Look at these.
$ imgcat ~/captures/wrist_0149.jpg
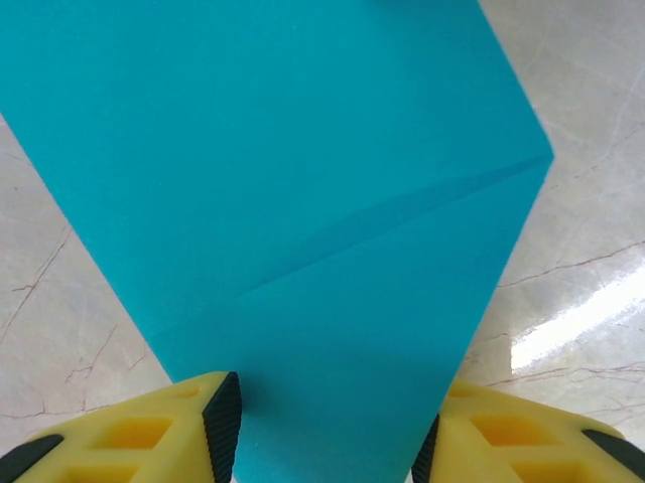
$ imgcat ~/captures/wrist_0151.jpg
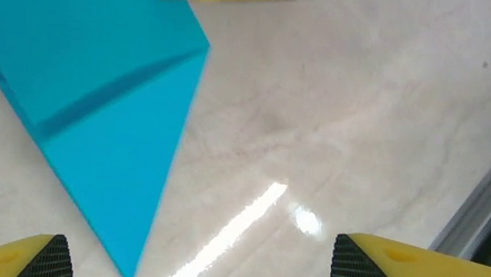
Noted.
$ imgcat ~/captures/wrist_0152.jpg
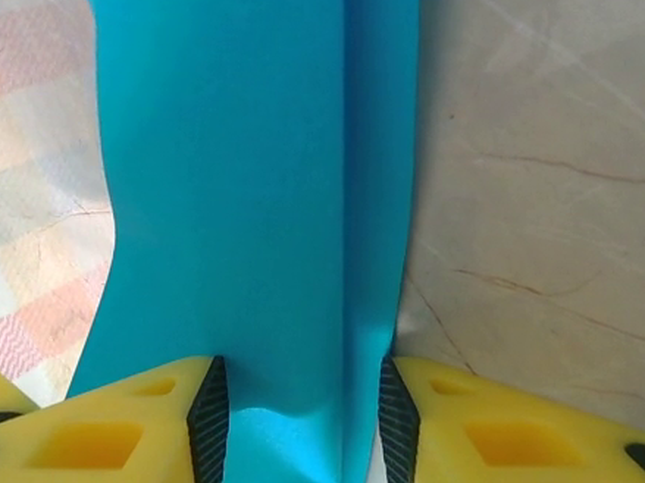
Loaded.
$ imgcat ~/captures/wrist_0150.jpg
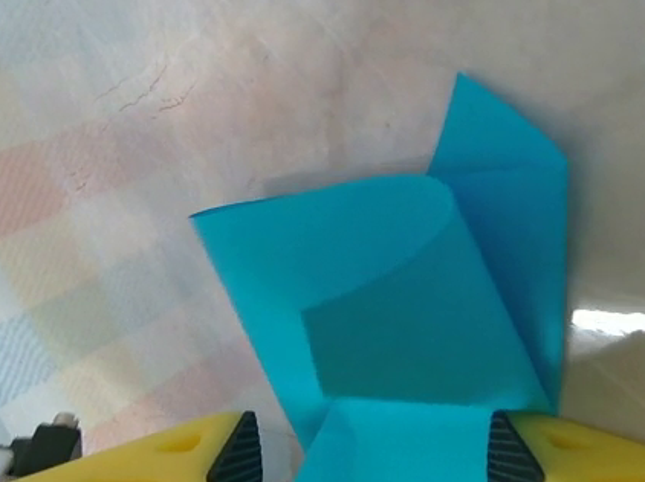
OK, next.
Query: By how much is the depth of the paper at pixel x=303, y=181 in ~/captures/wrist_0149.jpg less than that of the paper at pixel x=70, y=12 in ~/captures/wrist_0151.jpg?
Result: 123 mm
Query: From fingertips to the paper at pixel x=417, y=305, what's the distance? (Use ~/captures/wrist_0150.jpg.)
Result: 23 mm
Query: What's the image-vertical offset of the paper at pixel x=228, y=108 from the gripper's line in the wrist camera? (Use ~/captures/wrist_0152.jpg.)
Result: 46 mm up
